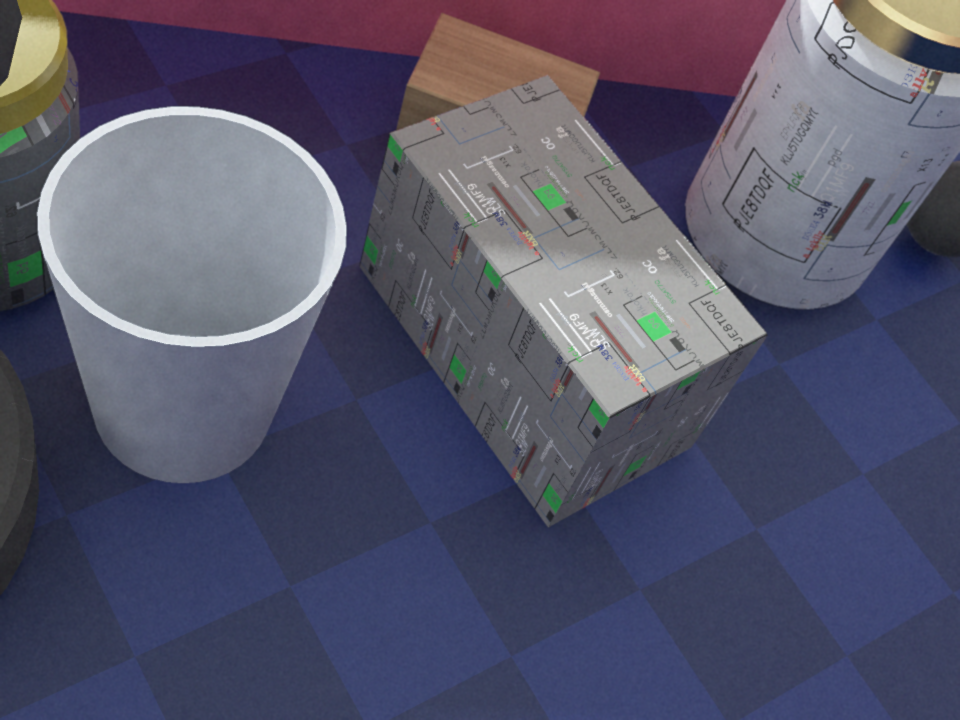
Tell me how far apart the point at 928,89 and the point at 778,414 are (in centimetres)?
13.7

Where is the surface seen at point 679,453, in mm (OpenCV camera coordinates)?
(73, 34, 507)

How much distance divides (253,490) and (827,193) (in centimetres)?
22.6

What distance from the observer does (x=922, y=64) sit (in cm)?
44.6

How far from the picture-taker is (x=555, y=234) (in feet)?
1.487

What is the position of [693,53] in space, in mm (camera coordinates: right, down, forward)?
(91, -131, 596)

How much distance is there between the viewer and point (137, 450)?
17.41 inches

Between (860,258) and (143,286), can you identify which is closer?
(143,286)

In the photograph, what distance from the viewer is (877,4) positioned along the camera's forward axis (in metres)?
0.440

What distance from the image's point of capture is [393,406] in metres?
0.494

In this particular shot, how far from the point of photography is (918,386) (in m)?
0.550

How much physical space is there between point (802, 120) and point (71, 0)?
0.292 metres

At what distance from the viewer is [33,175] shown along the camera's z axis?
429 millimetres

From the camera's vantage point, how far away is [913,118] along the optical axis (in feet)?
1.512

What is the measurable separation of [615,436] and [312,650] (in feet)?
0.384

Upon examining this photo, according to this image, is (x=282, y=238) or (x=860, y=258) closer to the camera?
(x=282, y=238)

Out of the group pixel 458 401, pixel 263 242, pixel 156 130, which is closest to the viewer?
pixel 156 130
